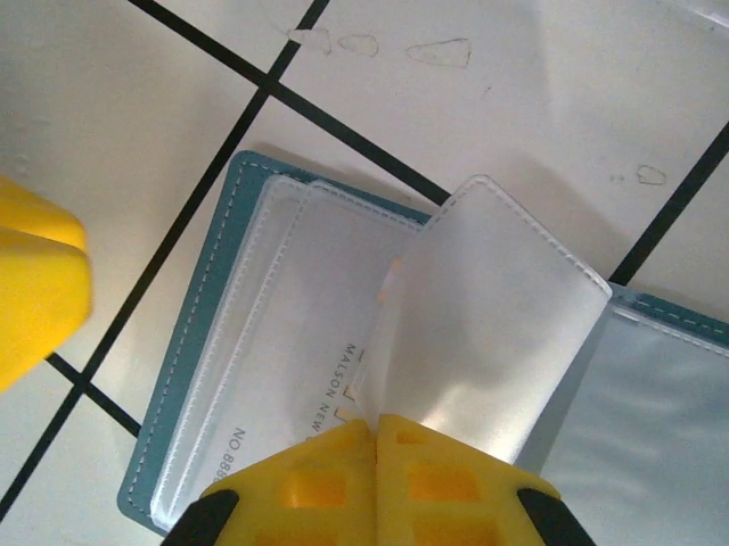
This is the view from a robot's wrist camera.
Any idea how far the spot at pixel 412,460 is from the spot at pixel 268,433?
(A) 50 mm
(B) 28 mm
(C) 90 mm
A
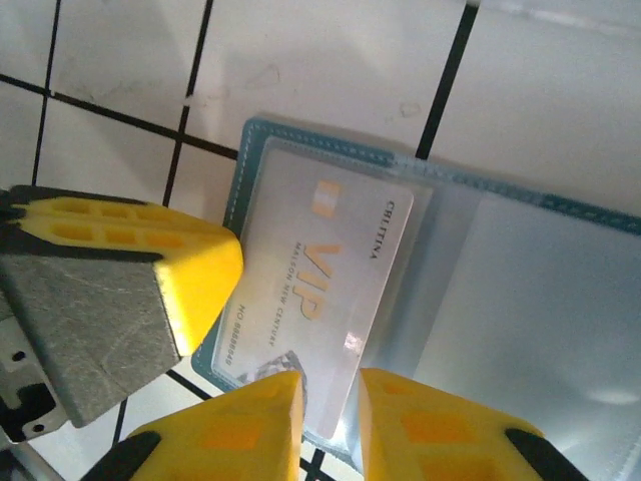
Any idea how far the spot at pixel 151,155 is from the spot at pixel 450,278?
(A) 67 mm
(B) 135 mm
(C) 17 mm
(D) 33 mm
B
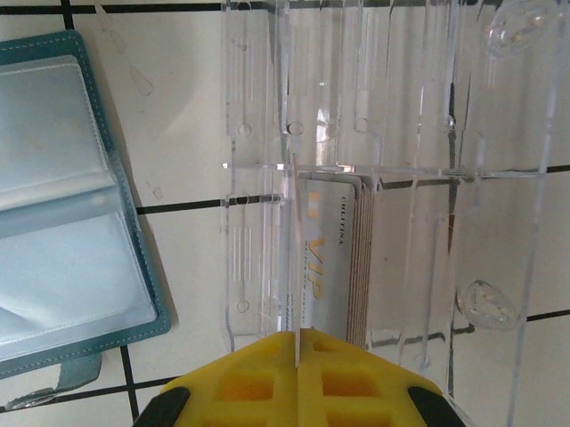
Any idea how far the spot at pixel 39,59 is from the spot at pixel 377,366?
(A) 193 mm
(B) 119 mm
A
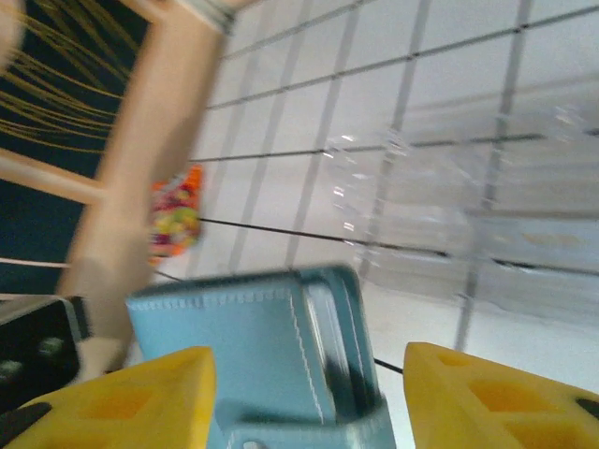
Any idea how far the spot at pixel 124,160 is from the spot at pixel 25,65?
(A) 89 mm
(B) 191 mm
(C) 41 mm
B
